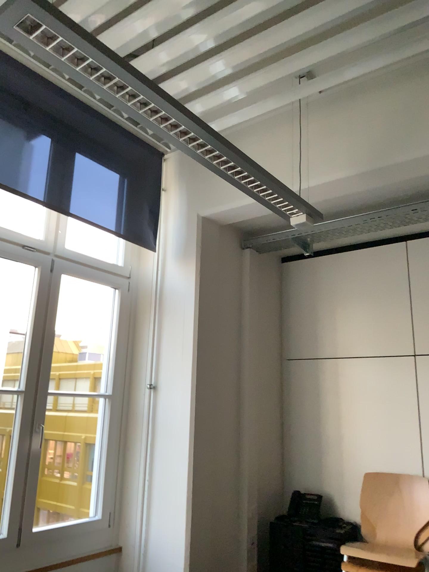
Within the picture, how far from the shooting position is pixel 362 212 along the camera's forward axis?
9.84ft

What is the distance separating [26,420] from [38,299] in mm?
674

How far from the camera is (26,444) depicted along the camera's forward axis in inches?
98.9

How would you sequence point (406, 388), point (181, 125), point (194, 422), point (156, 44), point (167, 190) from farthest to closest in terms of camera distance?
1. point (167, 190)
2. point (406, 388)
3. point (194, 422)
4. point (156, 44)
5. point (181, 125)

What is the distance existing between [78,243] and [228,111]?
4.18 ft

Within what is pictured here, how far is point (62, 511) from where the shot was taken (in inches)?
135

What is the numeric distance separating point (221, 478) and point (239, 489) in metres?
0.18

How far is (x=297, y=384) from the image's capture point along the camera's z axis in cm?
369

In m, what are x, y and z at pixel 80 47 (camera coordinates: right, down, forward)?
(-0.36, -0.63, 1.30)

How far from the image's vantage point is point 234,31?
211 centimetres

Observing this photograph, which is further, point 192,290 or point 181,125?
point 192,290

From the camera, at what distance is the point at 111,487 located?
3029mm

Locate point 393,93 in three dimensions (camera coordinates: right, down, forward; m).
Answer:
(0.95, -0.99, 2.54)

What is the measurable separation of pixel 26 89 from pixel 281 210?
1756 millimetres

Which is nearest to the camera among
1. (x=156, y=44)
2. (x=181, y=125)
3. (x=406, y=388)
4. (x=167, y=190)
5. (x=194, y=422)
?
(x=181, y=125)

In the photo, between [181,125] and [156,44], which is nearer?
[181,125]

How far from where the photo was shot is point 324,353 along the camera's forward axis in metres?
3.62

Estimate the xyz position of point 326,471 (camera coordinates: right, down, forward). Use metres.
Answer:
(0.80, 1.37, 3.40)

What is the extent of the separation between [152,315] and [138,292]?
190 millimetres

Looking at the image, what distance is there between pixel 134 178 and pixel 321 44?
5.60 feet

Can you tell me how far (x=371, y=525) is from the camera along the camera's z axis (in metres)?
3.00

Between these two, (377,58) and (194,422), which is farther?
(194,422)

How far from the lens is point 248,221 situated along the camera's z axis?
336cm
